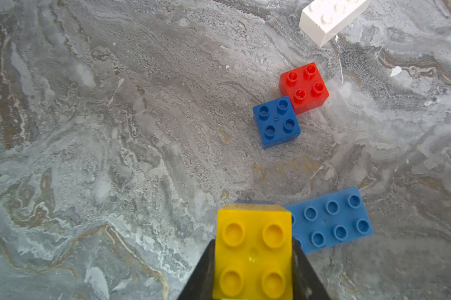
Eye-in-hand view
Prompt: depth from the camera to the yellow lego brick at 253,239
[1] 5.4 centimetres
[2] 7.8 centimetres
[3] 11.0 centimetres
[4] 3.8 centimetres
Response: 2

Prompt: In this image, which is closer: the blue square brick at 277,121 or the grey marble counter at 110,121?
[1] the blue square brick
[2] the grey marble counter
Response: 1

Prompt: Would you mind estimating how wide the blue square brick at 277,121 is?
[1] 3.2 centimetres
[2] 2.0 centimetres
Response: 1

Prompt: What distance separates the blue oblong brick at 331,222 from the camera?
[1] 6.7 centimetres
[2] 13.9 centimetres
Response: 2

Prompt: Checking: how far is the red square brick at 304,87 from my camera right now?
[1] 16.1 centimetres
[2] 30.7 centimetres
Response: 1

